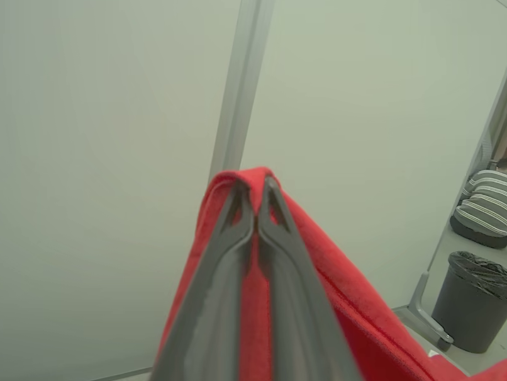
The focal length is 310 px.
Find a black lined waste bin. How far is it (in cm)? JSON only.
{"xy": [477, 301], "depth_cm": 115.3}
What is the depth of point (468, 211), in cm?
244.1
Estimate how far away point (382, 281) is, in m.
1.151
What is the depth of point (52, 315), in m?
0.616
